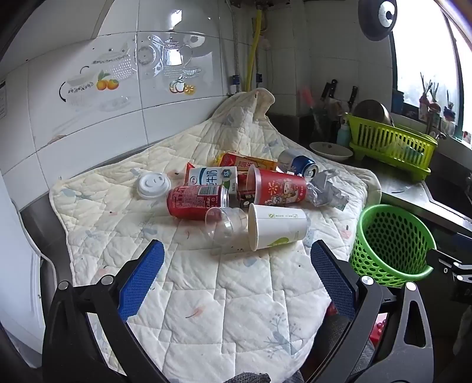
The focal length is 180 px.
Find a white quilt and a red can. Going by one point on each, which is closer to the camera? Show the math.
White quilt: pixel (218, 314), depth ≈ 18.9 cm
Red can: pixel (187, 202), depth ≈ 32.0 cm
Comparison: 18.9 < 32.0
Closer: white quilt
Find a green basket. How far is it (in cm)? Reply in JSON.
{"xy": [374, 137], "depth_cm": 53.2}
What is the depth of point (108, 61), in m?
0.286
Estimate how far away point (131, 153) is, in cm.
41.7
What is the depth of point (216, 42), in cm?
51.2
